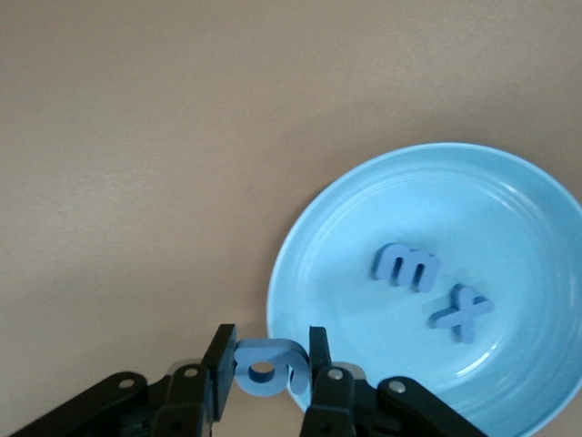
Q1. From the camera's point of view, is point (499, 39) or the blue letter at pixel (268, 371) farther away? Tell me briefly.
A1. Point (499, 39) is the more distant one.

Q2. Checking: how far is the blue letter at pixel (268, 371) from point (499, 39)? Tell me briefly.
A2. It comes to 223 mm.

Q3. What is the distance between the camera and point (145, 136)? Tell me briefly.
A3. The depth is 216 mm.

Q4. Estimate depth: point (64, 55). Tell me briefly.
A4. Close to 210 mm.

